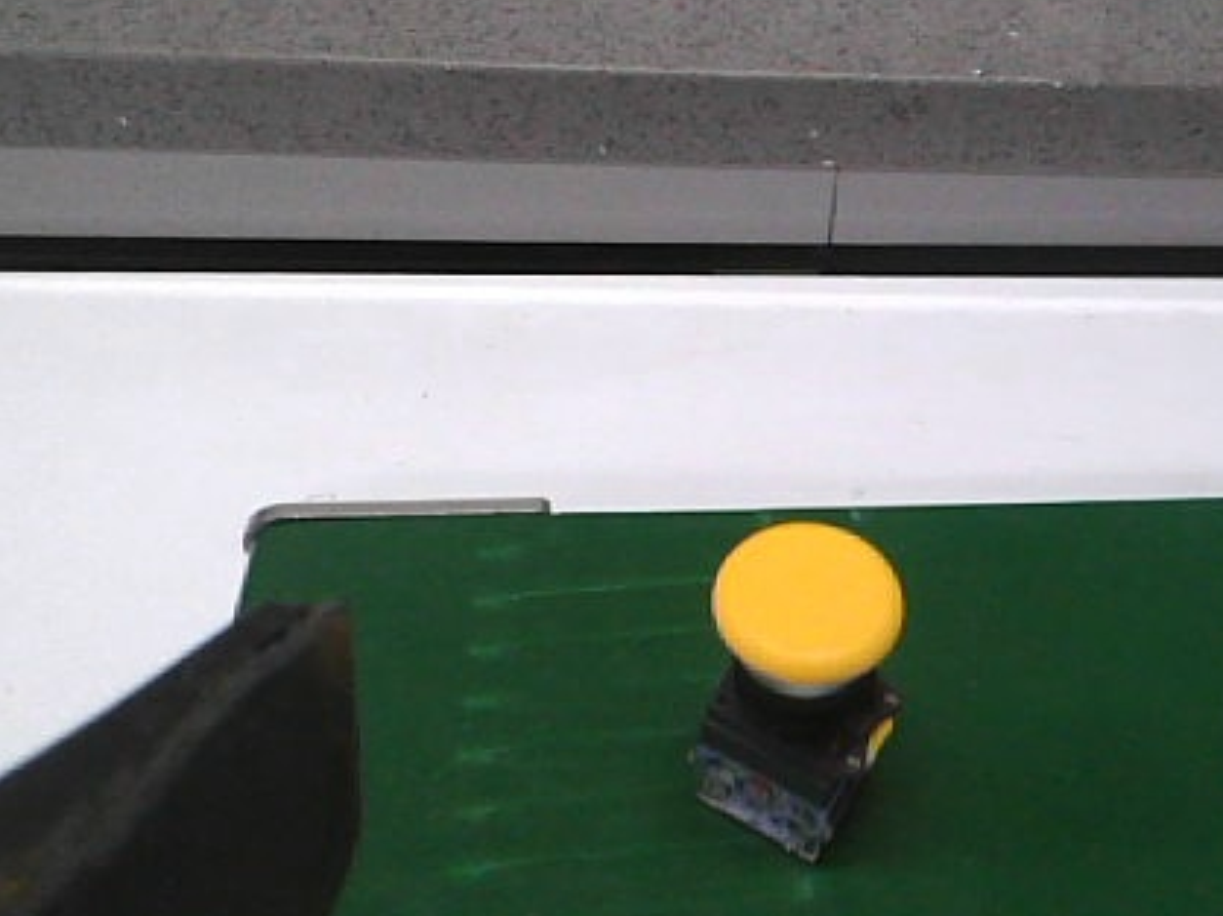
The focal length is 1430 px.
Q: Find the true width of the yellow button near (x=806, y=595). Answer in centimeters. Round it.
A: 4
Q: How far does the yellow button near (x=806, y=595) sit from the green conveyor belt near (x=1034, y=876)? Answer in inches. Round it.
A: 4
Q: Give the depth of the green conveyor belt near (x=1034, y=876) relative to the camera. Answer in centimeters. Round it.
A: 33
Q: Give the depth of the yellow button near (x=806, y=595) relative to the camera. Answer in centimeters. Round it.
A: 28
